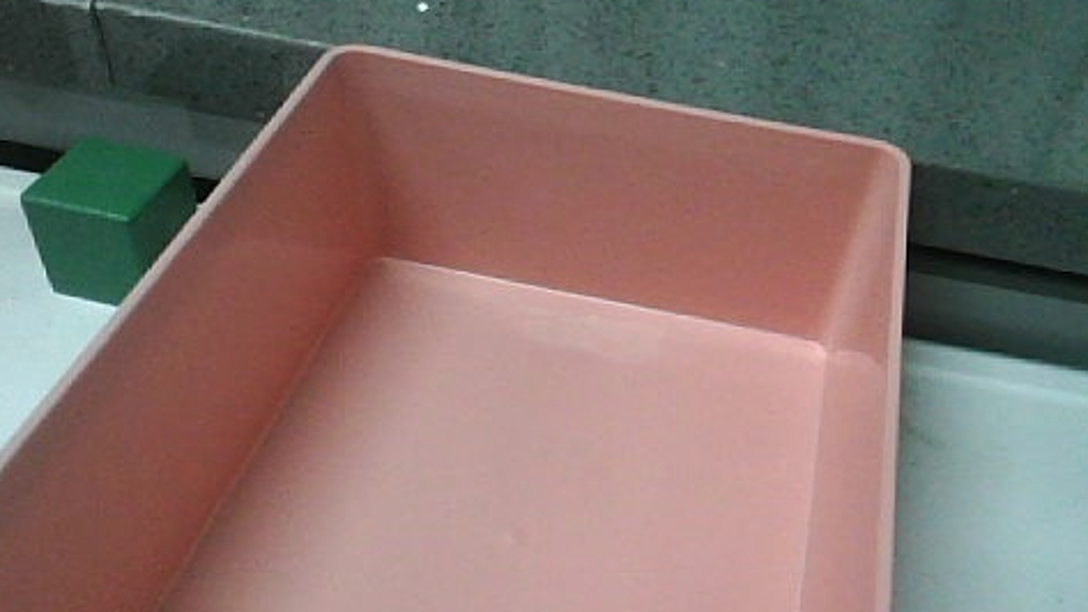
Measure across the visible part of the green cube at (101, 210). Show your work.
True size ≈ 6.9 cm
Edges: (48, 275), (150, 151)
Size in the image = √((150 - 48)² + (275 - 151)²) = 161 px
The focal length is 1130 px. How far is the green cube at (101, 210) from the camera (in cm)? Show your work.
Depth = focal length × true size / size in the image = 1130 × 6.9 / 161 = 48.4 cm
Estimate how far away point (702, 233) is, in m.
0.495
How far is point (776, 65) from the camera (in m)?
0.512
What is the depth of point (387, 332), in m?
0.498
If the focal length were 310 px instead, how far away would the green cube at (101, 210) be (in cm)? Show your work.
Depth = focal length × true size / size in the image = 310 × 6.9 / 161 = 13.3 cm
